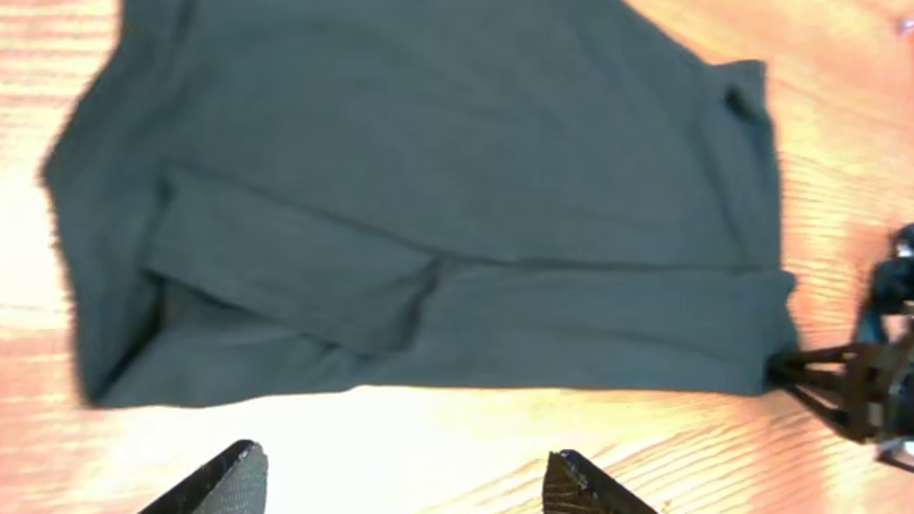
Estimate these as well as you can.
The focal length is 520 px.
How far ahead of the fingertips, along the approach axis, is the black garment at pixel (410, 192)?

Approximately 256 mm

